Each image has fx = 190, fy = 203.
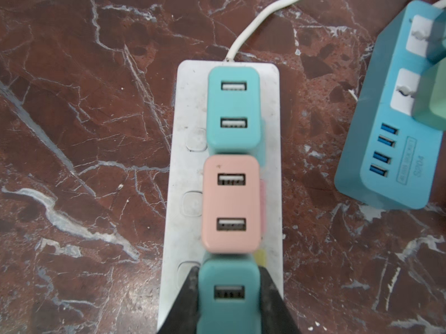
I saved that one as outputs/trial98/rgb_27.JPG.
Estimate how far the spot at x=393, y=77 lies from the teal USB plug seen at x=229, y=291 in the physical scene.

182 mm

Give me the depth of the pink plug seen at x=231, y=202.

81 mm

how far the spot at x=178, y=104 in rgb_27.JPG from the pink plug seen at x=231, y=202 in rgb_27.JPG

89 mm

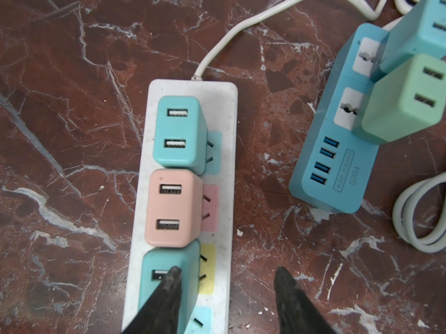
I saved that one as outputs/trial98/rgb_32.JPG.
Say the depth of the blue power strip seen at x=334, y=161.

152 mm

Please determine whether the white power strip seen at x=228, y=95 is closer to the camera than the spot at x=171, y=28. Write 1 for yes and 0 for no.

1

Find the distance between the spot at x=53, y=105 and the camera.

199 mm

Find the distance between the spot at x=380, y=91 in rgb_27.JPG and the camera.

143 mm

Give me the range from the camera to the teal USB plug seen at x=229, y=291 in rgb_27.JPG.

77 mm

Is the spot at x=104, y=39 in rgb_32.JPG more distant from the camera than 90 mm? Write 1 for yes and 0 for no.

1

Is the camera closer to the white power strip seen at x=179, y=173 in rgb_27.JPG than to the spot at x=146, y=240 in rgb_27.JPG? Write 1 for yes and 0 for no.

1

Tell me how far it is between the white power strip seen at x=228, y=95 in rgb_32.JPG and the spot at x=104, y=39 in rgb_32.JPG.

160 mm

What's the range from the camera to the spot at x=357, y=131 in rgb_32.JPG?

150 mm

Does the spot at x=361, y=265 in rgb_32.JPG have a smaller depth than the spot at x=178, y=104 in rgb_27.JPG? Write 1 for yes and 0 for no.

0

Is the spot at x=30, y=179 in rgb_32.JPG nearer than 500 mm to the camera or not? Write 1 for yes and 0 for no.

1

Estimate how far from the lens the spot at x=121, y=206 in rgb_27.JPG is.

157 mm

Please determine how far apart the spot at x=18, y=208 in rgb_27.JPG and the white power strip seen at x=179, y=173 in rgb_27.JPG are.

143 mm

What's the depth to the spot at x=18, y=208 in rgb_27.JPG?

157 mm

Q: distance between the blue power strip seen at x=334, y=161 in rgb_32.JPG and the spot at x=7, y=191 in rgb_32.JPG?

304 mm

